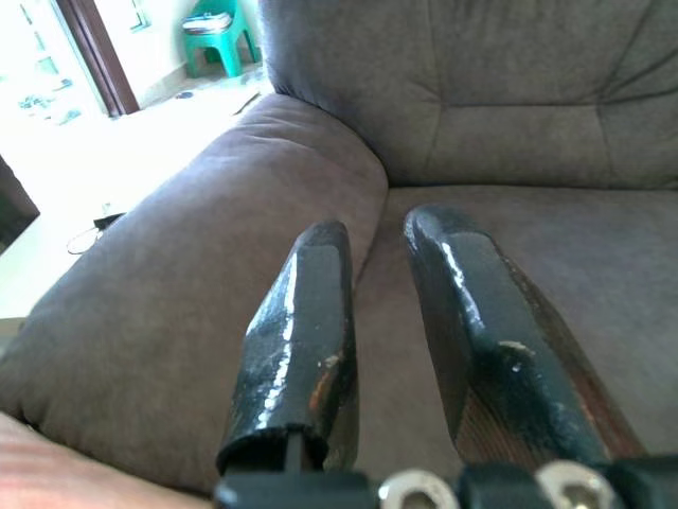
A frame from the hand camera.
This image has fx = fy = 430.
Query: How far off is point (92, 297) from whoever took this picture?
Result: Around 35 cm.
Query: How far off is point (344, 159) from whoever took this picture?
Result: Around 62 cm.
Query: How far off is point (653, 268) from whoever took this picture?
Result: Around 49 cm.
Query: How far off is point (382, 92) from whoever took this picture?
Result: Around 65 cm.
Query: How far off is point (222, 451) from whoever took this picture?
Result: Around 6 cm.
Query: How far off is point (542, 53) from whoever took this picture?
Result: Around 60 cm.
